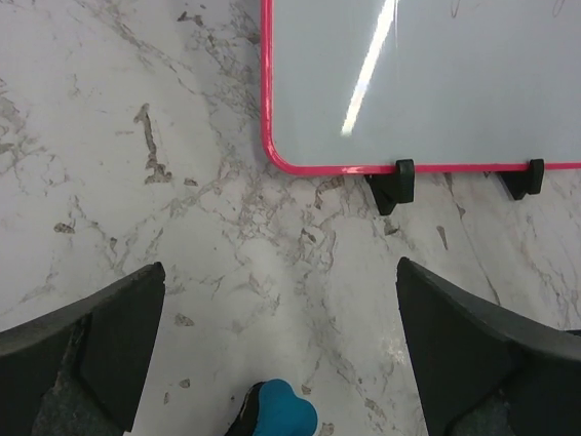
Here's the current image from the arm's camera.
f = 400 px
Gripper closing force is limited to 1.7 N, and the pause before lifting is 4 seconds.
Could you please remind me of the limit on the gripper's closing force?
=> 1.7 N
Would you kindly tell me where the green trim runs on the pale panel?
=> The trim is pinkish-red, not green; it runs along the panel's edge.
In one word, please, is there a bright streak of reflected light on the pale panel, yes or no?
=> Yes
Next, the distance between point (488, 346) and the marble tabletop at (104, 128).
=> 25.3cm
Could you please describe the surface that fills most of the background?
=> A pale, grey-veined marble-look surface
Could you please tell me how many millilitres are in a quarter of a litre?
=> 250 millilitres
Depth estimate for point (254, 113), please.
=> 30.8cm
